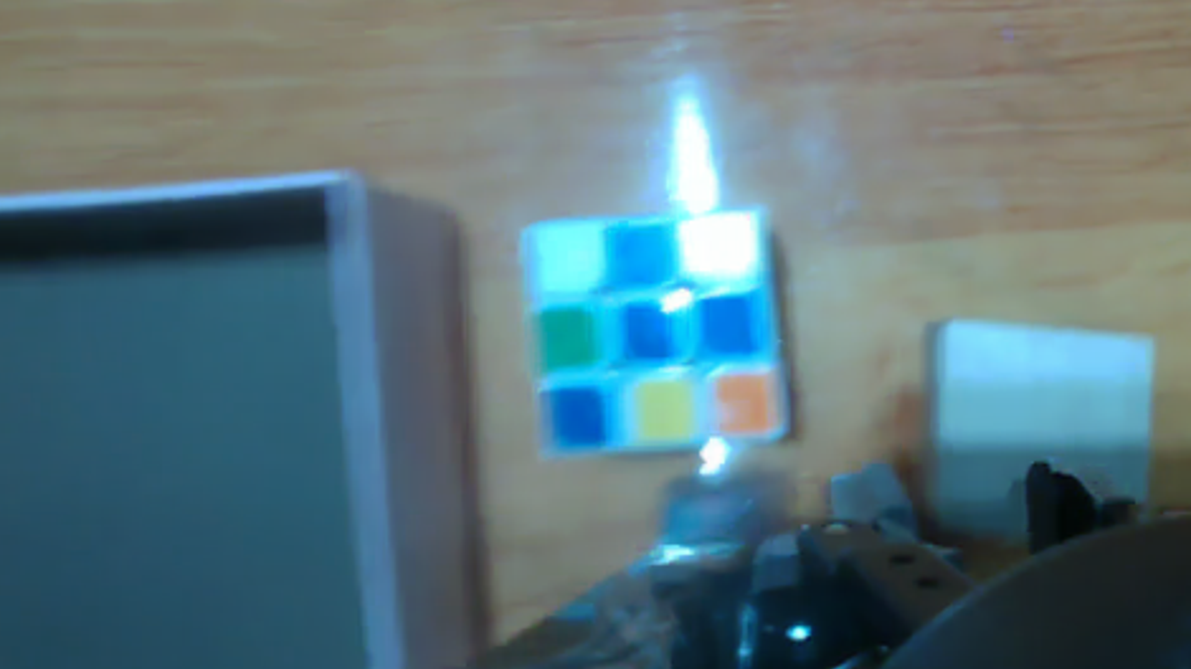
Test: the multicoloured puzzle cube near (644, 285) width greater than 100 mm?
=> no
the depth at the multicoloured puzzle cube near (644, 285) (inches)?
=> Estimated at 10.5 in.
